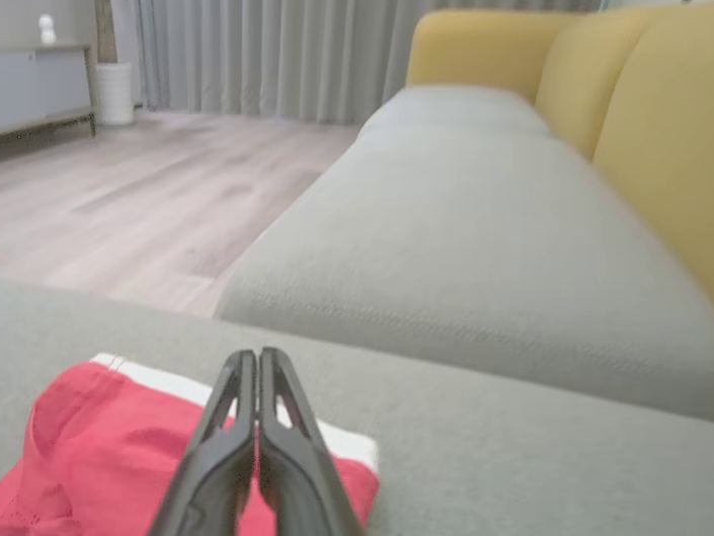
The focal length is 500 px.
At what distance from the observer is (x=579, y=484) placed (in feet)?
0.93

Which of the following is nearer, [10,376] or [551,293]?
[10,376]

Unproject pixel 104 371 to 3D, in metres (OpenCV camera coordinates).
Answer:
(-0.131, 0.054, 0.239)

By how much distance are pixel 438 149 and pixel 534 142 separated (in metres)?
0.31

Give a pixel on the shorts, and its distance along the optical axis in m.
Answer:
(79, 498), 0.175 m

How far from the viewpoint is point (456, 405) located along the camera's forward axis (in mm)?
336

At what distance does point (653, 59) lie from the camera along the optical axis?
1.18 metres

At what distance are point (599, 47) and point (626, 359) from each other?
1398 mm

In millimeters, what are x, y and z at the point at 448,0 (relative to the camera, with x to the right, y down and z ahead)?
(525, -1606, 3349)

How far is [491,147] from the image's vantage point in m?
1.20

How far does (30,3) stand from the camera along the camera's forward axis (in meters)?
2.60

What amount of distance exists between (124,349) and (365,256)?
0.33 meters

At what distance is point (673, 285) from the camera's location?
0.63 metres

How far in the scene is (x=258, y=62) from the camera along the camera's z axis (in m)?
3.63

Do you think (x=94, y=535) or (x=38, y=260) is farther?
(x=38, y=260)

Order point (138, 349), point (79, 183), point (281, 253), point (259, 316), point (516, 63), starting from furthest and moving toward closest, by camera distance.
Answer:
point (516, 63) > point (79, 183) > point (281, 253) > point (259, 316) > point (138, 349)

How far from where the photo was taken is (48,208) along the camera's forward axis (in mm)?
1673

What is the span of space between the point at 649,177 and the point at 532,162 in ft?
0.65
